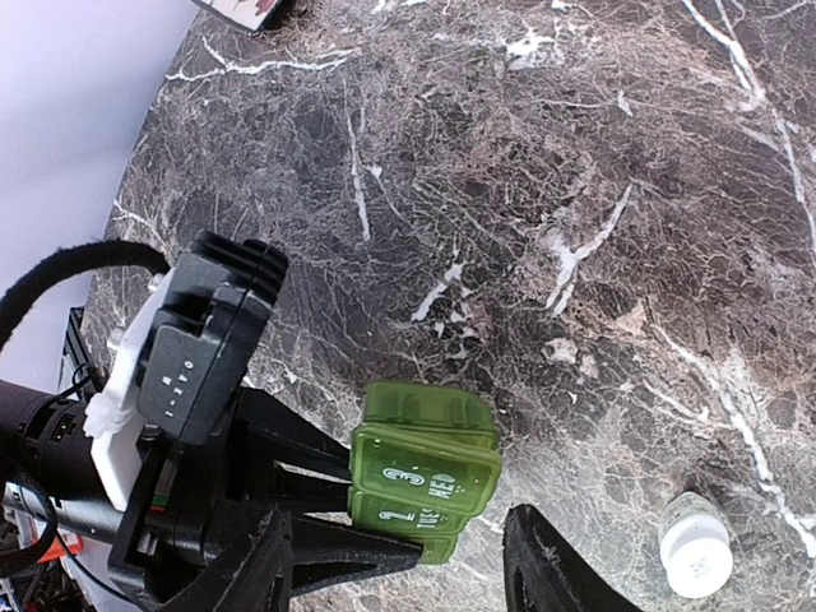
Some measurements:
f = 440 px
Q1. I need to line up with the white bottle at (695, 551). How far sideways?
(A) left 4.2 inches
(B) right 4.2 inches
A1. B

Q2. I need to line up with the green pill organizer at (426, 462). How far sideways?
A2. Right 0.3 inches.

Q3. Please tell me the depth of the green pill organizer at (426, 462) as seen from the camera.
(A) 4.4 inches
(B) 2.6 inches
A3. A

